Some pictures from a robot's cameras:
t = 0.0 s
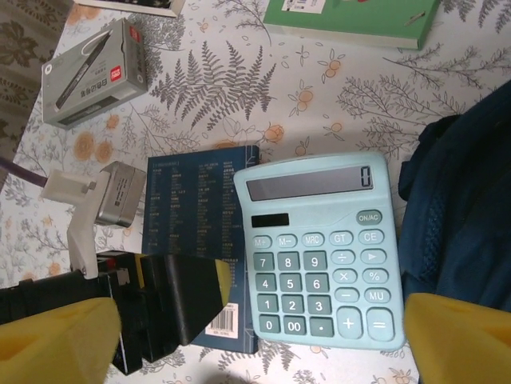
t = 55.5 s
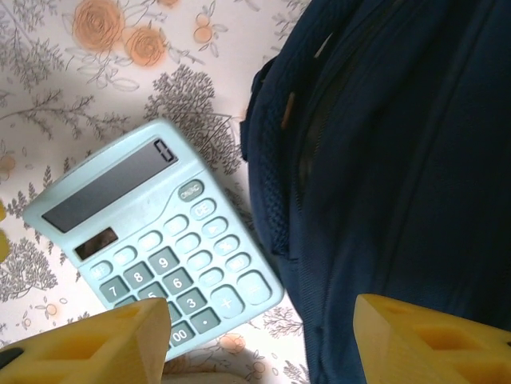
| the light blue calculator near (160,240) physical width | 14.4 centimetres |
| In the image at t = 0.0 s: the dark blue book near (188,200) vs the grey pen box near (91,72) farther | the grey pen box |
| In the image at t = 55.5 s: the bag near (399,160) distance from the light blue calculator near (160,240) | 15.1 centimetres |
